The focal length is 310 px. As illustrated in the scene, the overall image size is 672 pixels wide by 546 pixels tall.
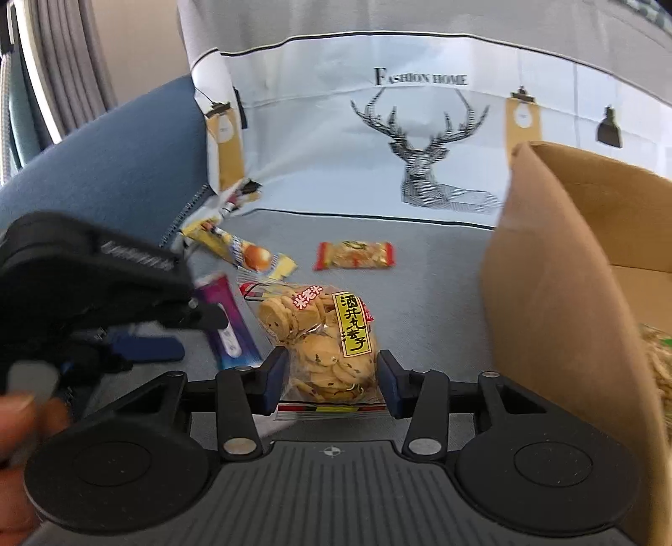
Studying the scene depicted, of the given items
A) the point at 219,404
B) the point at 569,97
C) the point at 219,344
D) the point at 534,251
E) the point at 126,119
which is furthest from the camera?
the point at 569,97

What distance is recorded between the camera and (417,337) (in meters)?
0.219

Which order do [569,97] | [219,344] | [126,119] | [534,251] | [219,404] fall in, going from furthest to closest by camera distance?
[569,97] > [126,119] > [219,344] > [534,251] > [219,404]

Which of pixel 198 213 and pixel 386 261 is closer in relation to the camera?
pixel 386 261

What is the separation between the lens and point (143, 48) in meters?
0.487

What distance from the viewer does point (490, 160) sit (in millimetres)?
360

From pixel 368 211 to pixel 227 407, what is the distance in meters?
0.285

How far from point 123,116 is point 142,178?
0.303ft

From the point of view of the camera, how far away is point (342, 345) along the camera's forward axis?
0.419 feet

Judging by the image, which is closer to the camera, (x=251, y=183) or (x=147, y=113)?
(x=147, y=113)

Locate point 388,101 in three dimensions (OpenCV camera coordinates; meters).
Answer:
(0.072, -0.238, 0.360)

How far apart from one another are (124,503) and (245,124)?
0.470m

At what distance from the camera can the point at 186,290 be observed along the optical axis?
133mm

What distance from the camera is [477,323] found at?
0.726 ft

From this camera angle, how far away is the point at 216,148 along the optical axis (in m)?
0.326

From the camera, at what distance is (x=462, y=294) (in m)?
0.242

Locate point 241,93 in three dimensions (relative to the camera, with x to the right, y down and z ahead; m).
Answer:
(-0.134, -0.275, 0.385)

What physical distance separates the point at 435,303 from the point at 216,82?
1.183 ft

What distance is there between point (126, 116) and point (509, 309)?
1.289 ft

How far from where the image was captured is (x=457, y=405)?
84 millimetres

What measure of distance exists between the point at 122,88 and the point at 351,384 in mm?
894

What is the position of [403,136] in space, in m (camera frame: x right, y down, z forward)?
(0.091, -0.189, 0.371)

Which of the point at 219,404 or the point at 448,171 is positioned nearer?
the point at 219,404
